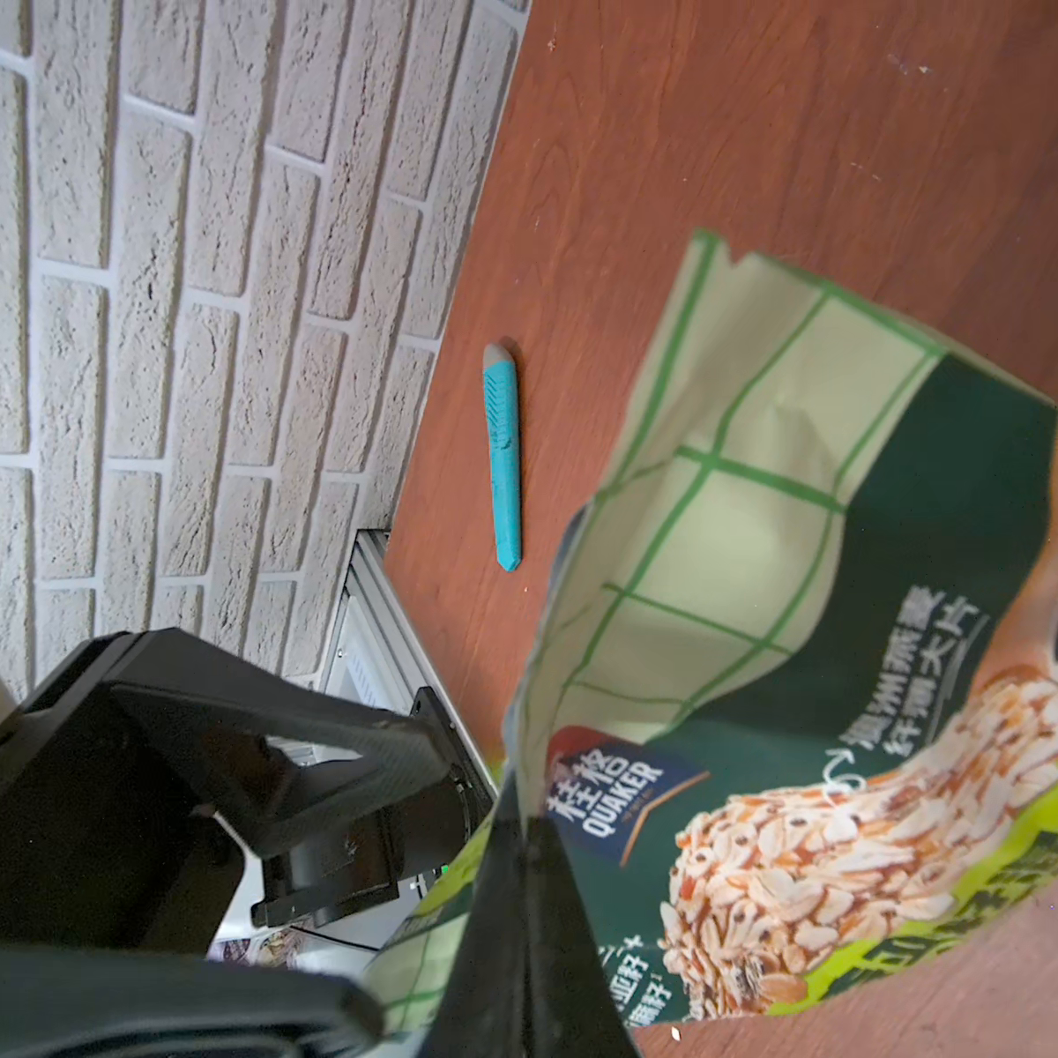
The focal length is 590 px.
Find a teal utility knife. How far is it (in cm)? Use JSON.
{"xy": [504, 458], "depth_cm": 42.9}
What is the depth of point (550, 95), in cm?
42.7
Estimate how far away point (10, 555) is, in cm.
49.1
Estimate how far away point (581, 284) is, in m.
0.388
